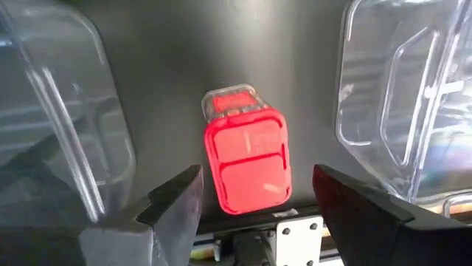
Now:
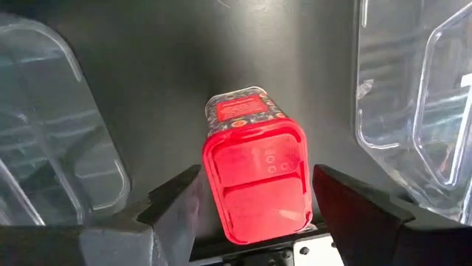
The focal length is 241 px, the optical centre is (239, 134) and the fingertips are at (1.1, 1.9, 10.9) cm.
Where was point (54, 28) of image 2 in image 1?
[88, 16]
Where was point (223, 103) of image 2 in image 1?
[218, 96]
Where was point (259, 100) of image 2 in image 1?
[249, 95]
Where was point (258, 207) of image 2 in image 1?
[248, 180]
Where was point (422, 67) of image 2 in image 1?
[388, 78]
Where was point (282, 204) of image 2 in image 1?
[266, 178]
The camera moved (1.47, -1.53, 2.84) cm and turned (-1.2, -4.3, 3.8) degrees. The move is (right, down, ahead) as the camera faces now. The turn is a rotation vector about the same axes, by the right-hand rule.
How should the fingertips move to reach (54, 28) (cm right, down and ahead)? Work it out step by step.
Match in image 1: (88, 16)
Lens distortion: small
Corrected for the turn = (88, 16) rotated by (1.2, 4.3, -3.8) degrees = (104, 24)
Shift in x = 104 − 54 = 50 px
Pixels from centre = 104 − 239 = -135 px
Depth = (focal length × move right − pixels from centre × move ahead) ÷ shift = (241 × 1.47 − (-135) × 2.84) ÷ 50 = (354.27 − (-383.4)) ÷ 50 = 737.67 ÷ 50 = 14.8 cm
Right of the camera ≈ -11.5 cm
Down from the camera ≈ -6.6 cm
From the fingertips = (right, down, depth) − fingertips = (-11.5, -6.6, 14.8) − (1.1, 1.9, 10.9) = (-12.6, -8.5, 3.9) cm
Between the fingers? no
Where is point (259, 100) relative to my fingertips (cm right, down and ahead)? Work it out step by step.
Match in image 1: (249, 95)
Lens distortion: too large to triangulate
Estimated depth ≈ 14.6 cm
Right of the camera = (x − centre x) × depth ÷ focal length = (259 − 239) × 14.6 ÷ 241 = 1.2 cm
Down from the camera = (y − centre y) × depth ÷ focal length = (100 − 134) × 14.6 ÷ 241 = -2.1 cm
From the fingertips = (right, down, depth) − fingertips = (1.2, -2.1, 14.6) − (1.1, 1.9, 10.9) = (0.1, -4.0, 3.7) cm
Between the fingers? no
